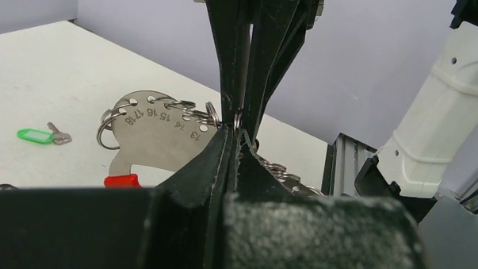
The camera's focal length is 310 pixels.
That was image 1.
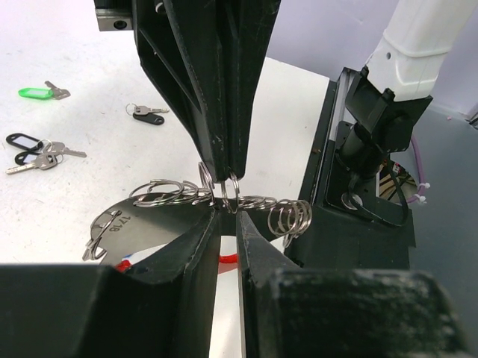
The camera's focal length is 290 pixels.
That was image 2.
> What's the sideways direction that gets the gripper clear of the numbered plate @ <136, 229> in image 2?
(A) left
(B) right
B
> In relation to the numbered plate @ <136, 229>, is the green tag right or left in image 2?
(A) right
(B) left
B
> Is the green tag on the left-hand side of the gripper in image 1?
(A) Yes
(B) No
A
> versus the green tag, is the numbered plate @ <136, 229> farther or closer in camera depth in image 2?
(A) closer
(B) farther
A
